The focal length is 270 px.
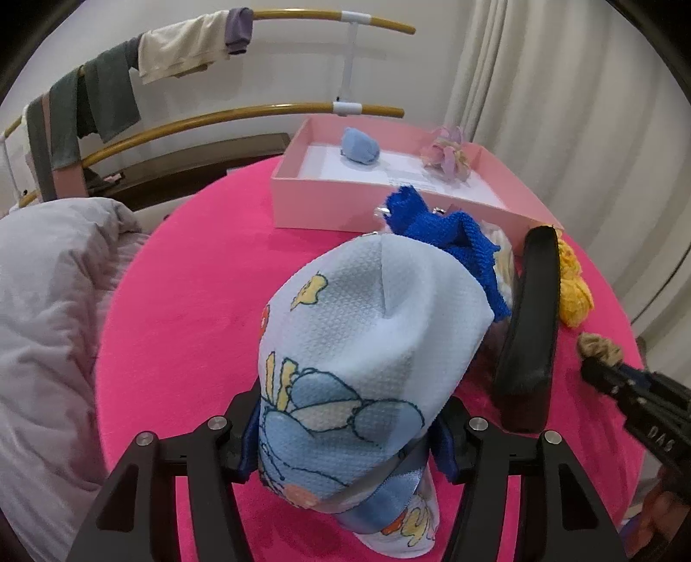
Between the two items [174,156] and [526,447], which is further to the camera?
[174,156]

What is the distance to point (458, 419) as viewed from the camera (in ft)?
0.26

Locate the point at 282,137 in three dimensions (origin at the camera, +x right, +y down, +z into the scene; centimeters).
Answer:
(-33.7, -93.2, 131.8)

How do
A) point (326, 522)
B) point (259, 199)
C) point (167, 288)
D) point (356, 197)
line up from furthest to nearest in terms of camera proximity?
point (259, 199) → point (356, 197) → point (167, 288) → point (326, 522)

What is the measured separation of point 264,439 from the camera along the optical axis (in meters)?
0.07

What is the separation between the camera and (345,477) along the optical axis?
64 millimetres

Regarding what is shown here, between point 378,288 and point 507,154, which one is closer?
point 378,288

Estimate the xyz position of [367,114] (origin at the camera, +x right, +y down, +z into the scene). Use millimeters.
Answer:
(124, -904, 1090)

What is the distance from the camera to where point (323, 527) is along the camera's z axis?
11.9 cm

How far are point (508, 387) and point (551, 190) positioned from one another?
4.143 ft

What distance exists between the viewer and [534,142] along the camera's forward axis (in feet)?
2.91

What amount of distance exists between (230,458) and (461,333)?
75 mm

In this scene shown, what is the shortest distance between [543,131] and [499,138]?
1.002ft

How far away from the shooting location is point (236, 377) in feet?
0.59

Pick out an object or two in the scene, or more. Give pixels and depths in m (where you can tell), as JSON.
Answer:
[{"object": "pale blue patterned cloth", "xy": [358, 346], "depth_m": 0.066}, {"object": "crumpled royal-blue knit", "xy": [436, 233]}]

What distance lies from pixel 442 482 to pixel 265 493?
0.376ft

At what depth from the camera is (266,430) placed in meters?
0.07

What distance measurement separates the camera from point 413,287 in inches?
2.70
